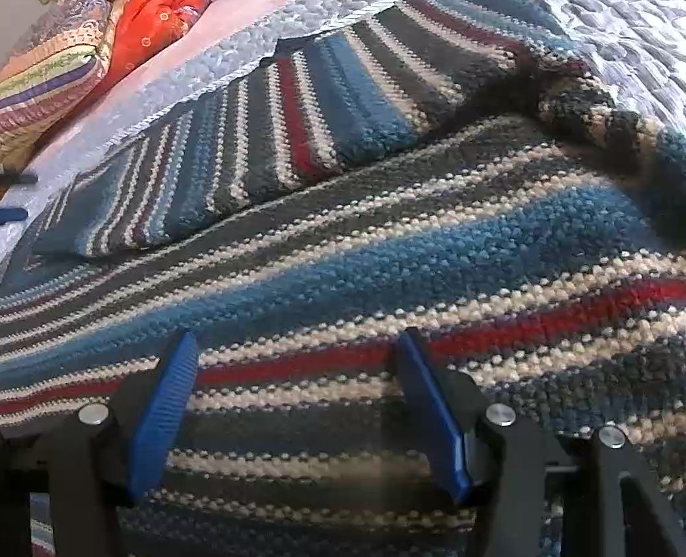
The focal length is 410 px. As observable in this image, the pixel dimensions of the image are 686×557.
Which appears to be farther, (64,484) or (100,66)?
(100,66)

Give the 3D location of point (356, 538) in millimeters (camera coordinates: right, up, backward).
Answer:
(6, -79, -104)

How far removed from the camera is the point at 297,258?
0.563 ft

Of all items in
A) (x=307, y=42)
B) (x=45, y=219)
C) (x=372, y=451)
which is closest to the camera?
(x=372, y=451)

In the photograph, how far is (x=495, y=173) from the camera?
0.146 m

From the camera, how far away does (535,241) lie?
125mm

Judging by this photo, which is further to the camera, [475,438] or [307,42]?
[307,42]

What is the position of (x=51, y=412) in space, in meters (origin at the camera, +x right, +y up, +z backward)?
(-0.173, -0.087, -0.191)

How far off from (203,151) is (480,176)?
19.5 cm

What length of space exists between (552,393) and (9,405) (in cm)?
33.5

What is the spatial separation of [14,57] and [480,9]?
3.163 ft

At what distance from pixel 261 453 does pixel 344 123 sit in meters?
0.158

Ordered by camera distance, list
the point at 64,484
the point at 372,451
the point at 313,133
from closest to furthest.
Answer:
1. the point at 64,484
2. the point at 372,451
3. the point at 313,133

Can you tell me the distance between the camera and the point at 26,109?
60.5 cm

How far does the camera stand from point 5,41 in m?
1.355

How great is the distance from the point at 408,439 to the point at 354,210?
9.6 cm

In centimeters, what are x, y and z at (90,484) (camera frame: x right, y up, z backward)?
(-4.2, -3.7, -5.3)

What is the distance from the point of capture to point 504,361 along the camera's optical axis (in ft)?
0.370

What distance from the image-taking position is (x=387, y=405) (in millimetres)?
123

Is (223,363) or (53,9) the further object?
(53,9)

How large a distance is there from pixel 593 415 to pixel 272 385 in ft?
0.356

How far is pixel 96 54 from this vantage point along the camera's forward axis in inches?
22.55

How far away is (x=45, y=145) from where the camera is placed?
28.73 inches
